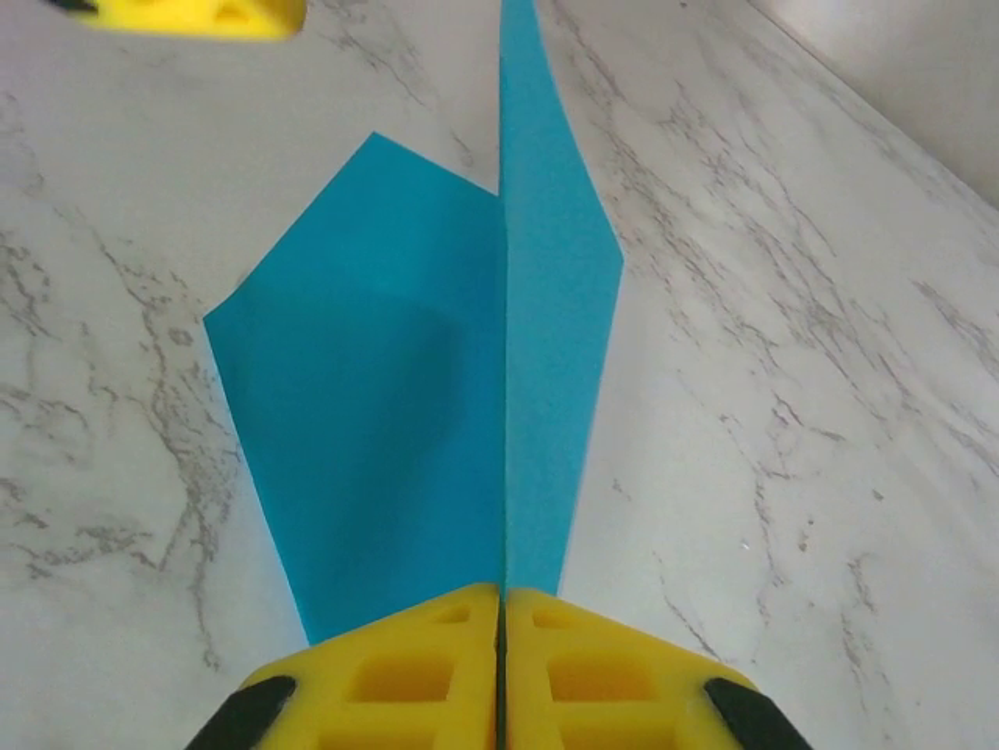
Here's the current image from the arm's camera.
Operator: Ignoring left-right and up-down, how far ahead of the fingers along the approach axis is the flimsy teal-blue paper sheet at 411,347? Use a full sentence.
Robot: The approach-axis offset between the TCP and the flimsy teal-blue paper sheet at 411,347 is 0.080 meters.
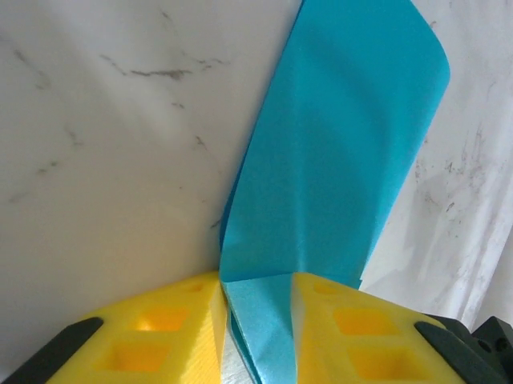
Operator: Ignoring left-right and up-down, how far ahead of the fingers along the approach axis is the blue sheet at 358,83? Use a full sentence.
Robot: The approach-axis offset between the TCP and the blue sheet at 358,83 is 0.043 meters.
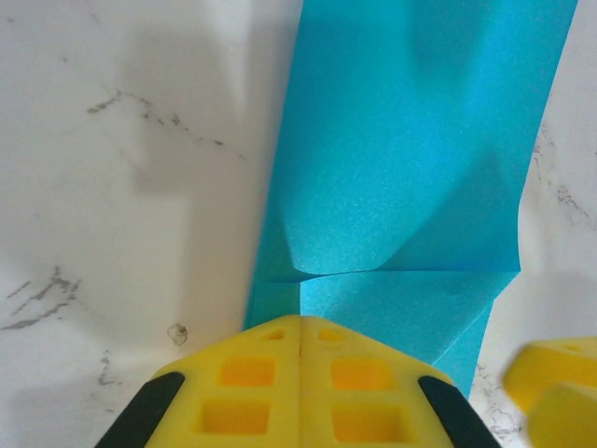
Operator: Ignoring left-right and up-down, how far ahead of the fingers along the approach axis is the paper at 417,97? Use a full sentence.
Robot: The approach-axis offset between the TCP and the paper at 417,97 is 0.031 meters.
